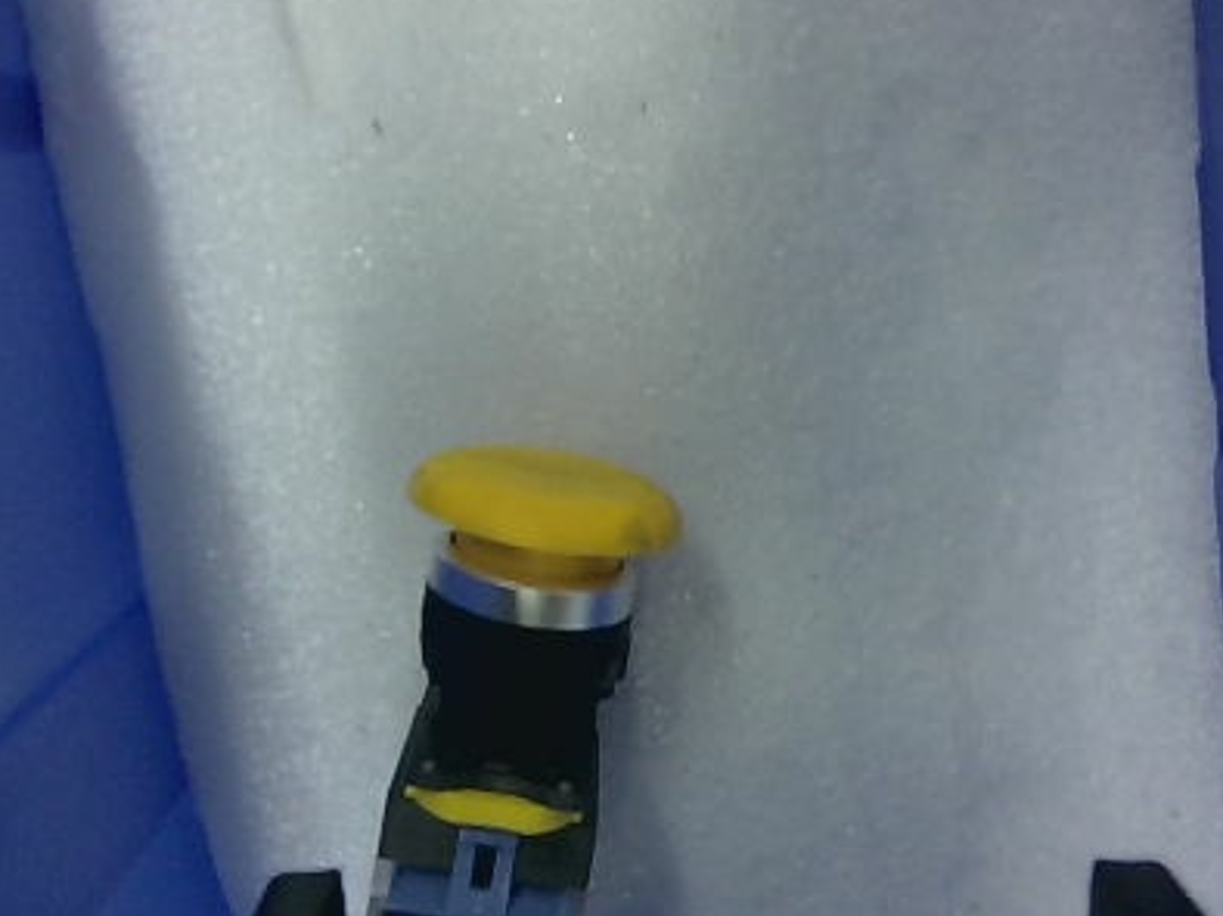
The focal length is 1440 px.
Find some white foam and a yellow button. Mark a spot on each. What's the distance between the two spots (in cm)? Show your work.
White foam: at (842, 125), depth ~ 21.4 cm
Yellow button: at (510, 728), depth ~ 19.9 cm
Offset in the image plane ~ 9.9 cm
Depth offset = 21.4 - 19.9 = 1.5 cm
Distance = sqrt(offset in the image plane**2 + depth offset**2) = sqrt(9.9**2 + 1.5**2) = 10.0 cm
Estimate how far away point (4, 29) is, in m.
0.210
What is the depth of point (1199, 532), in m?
0.224
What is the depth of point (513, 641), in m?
0.196
